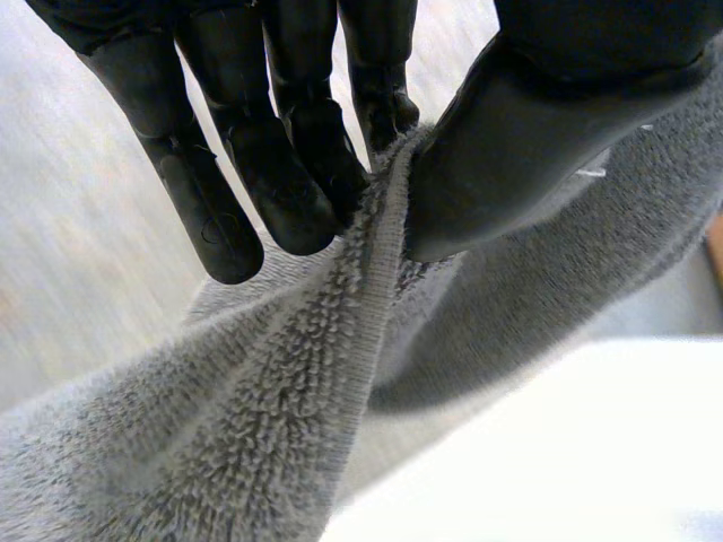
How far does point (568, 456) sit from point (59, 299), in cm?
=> It comes to 63.9 cm.
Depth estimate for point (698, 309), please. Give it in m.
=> The camera is 1.158 m from point (698, 309).
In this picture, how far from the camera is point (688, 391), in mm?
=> Depth: 599 mm.
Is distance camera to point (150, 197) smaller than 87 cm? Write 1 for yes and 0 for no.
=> 1
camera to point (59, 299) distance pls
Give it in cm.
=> Maybe 49.6 cm.
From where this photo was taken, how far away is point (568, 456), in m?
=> About 0.556 m from the camera.
